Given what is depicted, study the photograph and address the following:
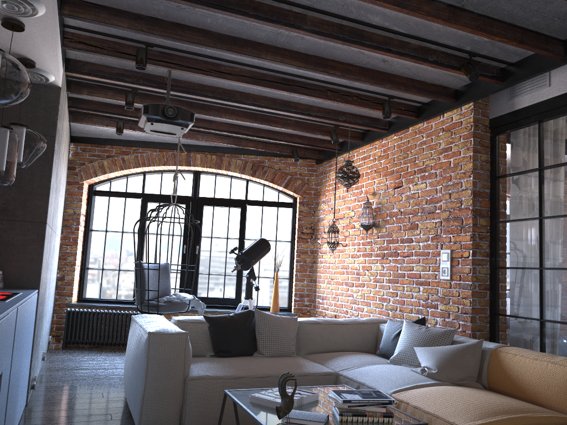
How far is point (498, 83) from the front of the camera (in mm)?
3810

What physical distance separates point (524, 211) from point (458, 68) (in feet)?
3.97

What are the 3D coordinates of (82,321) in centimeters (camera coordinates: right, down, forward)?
(-250, 132, 611)

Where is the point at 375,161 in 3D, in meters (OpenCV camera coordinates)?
(1.02, -0.61, 5.48)

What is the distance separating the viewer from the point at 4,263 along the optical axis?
3.60 m

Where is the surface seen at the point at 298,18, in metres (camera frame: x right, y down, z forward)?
(0.09, -1.26, 3.14)

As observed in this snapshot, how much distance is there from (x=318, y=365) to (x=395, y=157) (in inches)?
95.3

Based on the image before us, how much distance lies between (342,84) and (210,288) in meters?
40.7

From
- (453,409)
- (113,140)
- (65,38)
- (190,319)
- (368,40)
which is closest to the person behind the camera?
(453,409)

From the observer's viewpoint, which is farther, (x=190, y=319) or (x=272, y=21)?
(x=190, y=319)

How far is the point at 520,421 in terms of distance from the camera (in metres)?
2.51

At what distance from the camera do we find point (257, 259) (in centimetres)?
580

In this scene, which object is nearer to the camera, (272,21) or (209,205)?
(272,21)

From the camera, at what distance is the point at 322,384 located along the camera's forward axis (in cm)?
350

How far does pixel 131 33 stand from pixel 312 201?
12.3 feet

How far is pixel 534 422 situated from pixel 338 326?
2031mm

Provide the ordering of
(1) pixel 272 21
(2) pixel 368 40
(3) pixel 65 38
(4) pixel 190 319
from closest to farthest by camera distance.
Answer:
(1) pixel 272 21 → (2) pixel 368 40 → (3) pixel 65 38 → (4) pixel 190 319

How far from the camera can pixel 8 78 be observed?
214 cm

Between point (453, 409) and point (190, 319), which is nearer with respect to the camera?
point (453, 409)

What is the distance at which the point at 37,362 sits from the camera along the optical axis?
428 cm

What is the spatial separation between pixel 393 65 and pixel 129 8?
6.54 ft

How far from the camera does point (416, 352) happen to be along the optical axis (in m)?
3.57

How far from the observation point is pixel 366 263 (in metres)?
5.46
